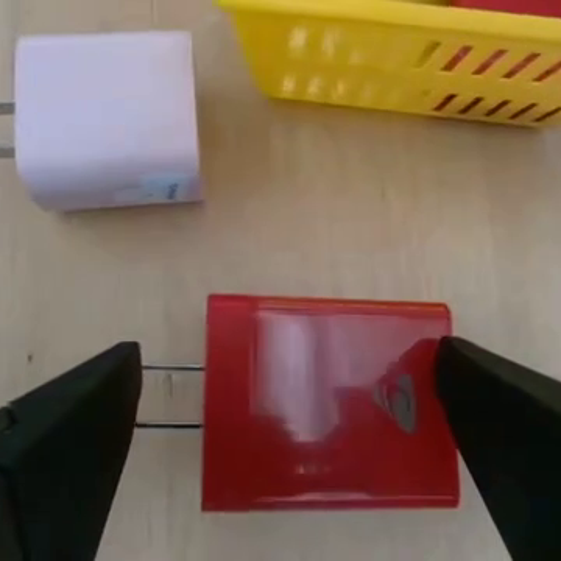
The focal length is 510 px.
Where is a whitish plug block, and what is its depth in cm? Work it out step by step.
Position in the image: (106, 122)
Edges: (14, 126), (194, 114)
Apparent size = √((194 - 14)² + (126 - 114)²) = 180 px
Real size ≈ 4.0 cm
Depth = focal length · real size / apparent size = 510 · 4.0 / 180 = 11.3 cm
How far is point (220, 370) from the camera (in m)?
0.103
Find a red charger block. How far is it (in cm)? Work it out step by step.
Position in the image: (324, 402)
Edges: (204, 402), (440, 402)
Apparent size = 440 - 204 = 236 px
Real size ≈ 4.8 cm
Depth = focal length · real size / apparent size = 510 · 4.8 / 236 = 10.4 cm
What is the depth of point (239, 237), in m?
0.135
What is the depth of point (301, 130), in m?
0.141
